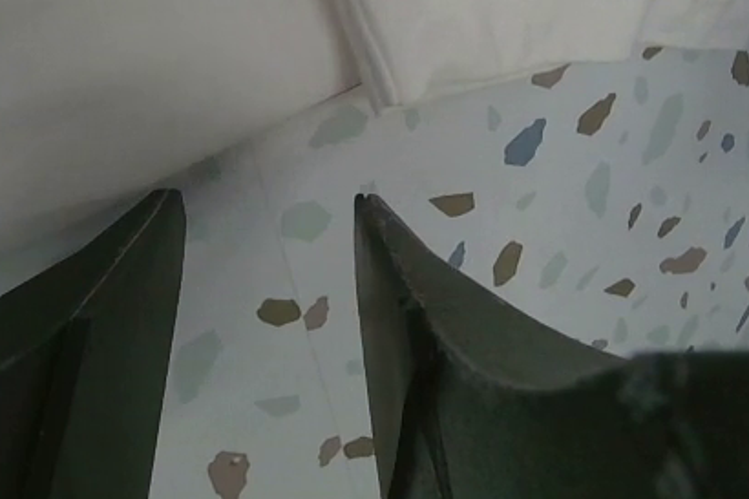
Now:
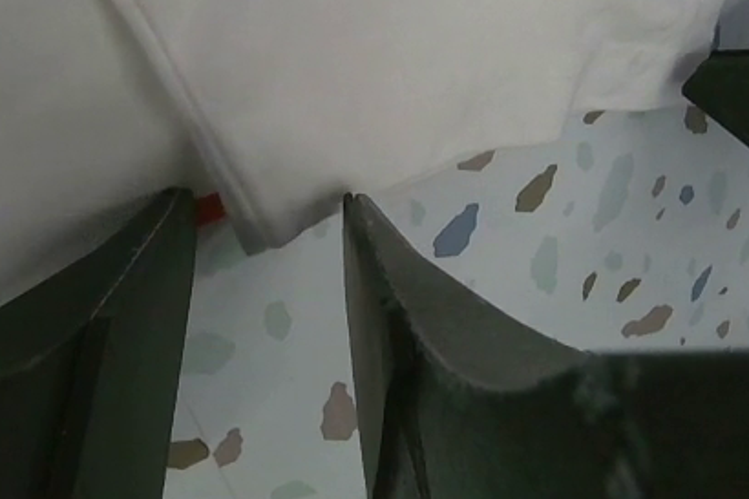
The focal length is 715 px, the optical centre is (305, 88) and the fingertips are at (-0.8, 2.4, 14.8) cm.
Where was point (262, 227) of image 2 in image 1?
[393, 85]
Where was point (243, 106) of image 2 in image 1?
out of view
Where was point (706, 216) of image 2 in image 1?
[743, 167]
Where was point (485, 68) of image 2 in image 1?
out of view
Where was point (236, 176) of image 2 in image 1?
[375, 37]
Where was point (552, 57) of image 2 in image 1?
out of view
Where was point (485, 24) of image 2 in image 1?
out of view
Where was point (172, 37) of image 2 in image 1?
out of view
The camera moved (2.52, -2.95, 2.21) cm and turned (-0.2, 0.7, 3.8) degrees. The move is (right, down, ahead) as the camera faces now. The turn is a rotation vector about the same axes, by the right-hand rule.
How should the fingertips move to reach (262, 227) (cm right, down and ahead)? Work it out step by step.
Same point in image 1: (393, 85)
Lens distortion: small
Without the rotation = (393, 85) rotated by (0.2, -0.7, -3.8) degrees = (384, 77)
Disparity in y = 77 - 227 = -150 px
Pixels from centre = 77 - 88 = -11 px
Depth = (focal length * move down - pixels from centre * move ahead) / disparity = (715 * (-2.95) - (-11) * 2.21) / (-150) = (-2109.25 - (-24.31)) / (-150) = -2084.94 / (-150) = 13.9 cm
Right of the camera = (x - centre x) * depth / focal length = (262 - 305) * 13.9 / 715 = -0.8 cm
Down from the camera = (y - centre y) * depth / focal length = (227 - 88) * 13.9 / 715 = 2.7 cm
Offset = (right, down, depth) - fingertips = (-0.8, 2.7, 13.9) - (-0.8, 2.4, 14.8) = (0.0, 0.3, -0.9) cm
Between the fingers? yes
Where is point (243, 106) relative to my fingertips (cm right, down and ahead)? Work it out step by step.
Same point in image 1: out of view, so can't triangulate
Estimated depth: about 14.0 cm
Right of the camera = (x - centre x) * depth / focal length = (243 - 305) * 14.0 / 715 = -1.2 cm
Down from the camera = (y - centre y) * depth / focal length = (106 - 88) * 14.0 / 715 = 0.4 cm
Offset = (right, down, depth) - fingertips = (-1.2, 0.4, 14.0) - (-0.8, 2.4, 14.8) = (-0.4, -2.0, -0.8) cm
Between the fingers? no
